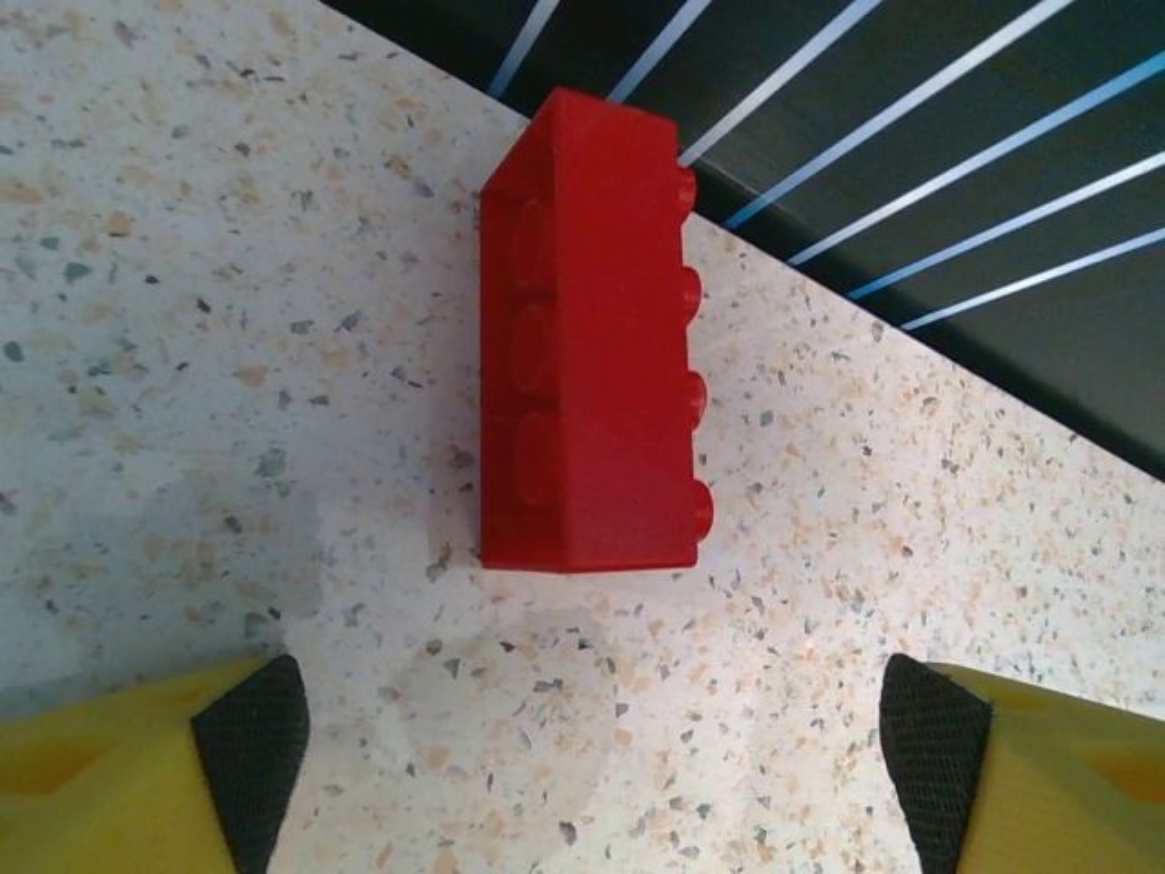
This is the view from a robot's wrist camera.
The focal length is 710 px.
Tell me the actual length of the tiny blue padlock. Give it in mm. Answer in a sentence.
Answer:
I don't see any tiny blue padlock in this image.
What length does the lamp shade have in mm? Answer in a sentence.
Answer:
I can't tell, because I don't see any lamp shade.
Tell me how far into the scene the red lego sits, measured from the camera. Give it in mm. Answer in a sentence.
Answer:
The distance from the camera to the red lego is 93 mm.
